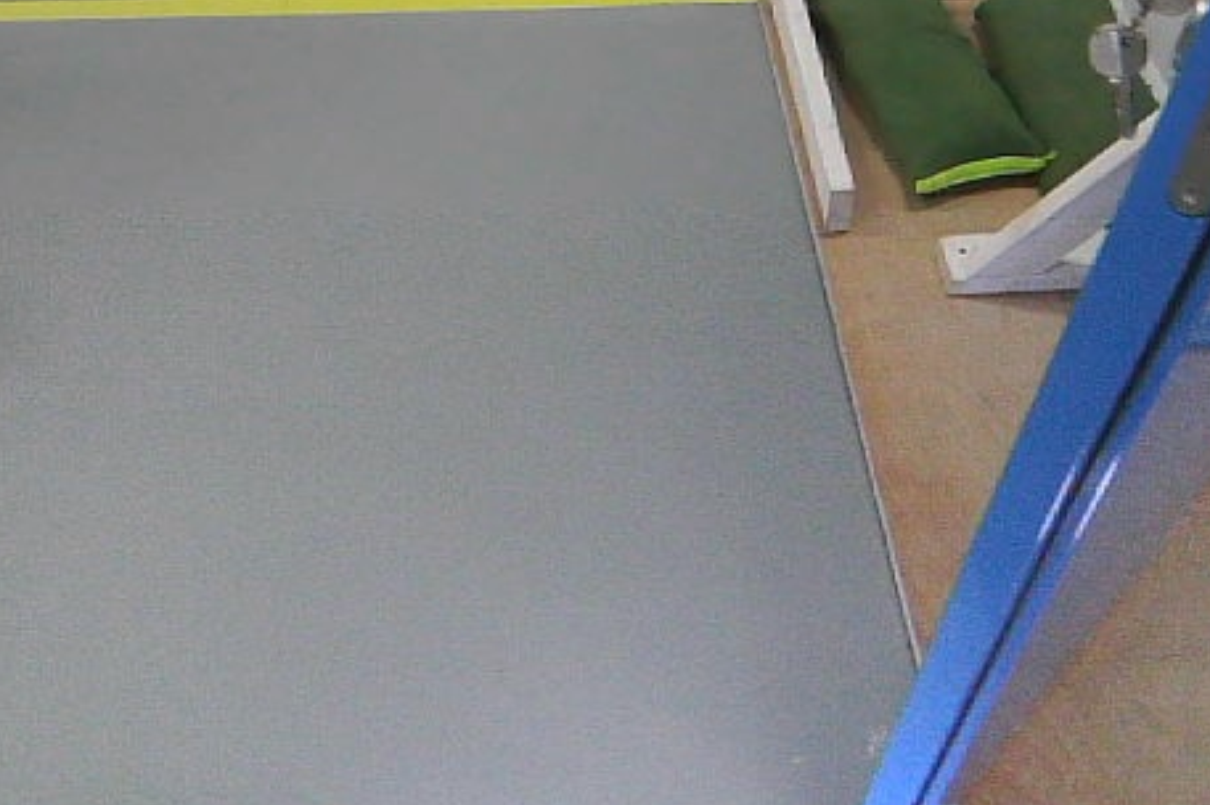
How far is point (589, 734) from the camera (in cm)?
133.4
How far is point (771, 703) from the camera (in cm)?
135.7
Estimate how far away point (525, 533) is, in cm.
149.0
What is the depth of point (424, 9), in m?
2.105
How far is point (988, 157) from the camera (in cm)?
179.3
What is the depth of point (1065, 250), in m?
1.650
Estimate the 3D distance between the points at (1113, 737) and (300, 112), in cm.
139.2
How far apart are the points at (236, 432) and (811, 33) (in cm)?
102.5
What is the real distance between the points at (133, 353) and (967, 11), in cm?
136.8
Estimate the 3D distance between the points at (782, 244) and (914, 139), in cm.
23.6
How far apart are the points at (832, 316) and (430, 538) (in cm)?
58.9
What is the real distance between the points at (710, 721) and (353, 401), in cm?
59.2
